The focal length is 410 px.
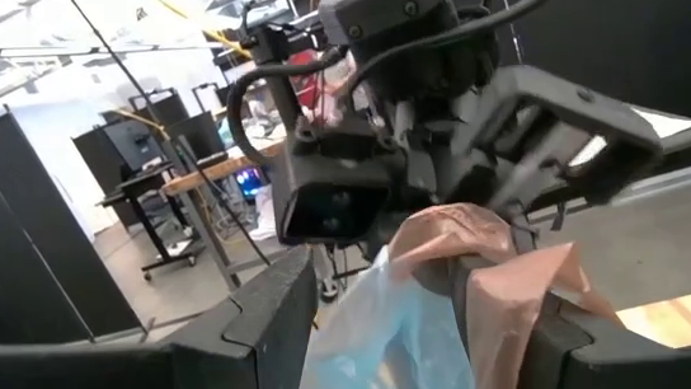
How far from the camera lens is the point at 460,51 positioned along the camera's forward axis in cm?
20.0

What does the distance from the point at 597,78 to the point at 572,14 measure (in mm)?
342

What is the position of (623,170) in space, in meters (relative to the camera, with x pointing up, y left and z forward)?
(0.008, -0.089, 0.129)

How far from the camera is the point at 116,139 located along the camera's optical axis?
11.683 ft

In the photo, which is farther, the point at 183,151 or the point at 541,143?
the point at 183,151

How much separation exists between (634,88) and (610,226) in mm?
707

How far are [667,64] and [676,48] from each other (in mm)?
74

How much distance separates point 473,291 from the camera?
8.9cm

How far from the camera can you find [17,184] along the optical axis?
9.214ft

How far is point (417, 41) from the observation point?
18.9 centimetres

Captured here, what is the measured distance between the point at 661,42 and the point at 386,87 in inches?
94.76

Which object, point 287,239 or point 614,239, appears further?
point 614,239

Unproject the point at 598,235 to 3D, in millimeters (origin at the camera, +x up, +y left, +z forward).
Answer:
(-207, -1269, 2027)

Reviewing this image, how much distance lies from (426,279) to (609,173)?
0.077 metres

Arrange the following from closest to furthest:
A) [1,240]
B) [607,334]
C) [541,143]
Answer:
[607,334] < [541,143] < [1,240]

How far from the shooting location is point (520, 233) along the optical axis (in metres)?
0.159

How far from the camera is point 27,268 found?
9.870ft

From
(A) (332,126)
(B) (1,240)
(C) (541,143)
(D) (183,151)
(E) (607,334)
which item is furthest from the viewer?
(B) (1,240)

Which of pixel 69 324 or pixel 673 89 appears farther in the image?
pixel 69 324

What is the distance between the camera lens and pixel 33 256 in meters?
2.971

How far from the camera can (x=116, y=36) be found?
497.0 cm

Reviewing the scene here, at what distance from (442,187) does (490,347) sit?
95mm

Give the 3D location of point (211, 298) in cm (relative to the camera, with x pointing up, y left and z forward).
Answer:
(-79.1, 102.3, 314.5)
